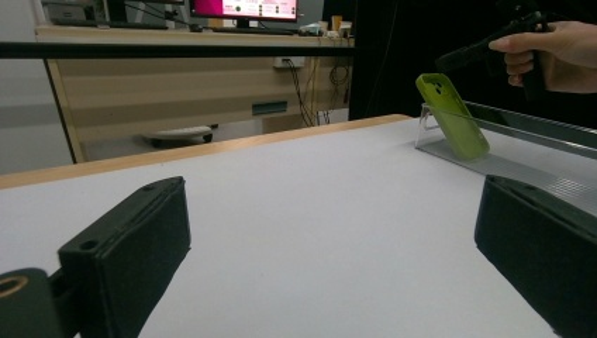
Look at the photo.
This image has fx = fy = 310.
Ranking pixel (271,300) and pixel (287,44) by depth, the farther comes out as pixel (287,44).
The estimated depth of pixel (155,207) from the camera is 3 inches.
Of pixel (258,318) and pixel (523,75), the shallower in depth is pixel (258,318).
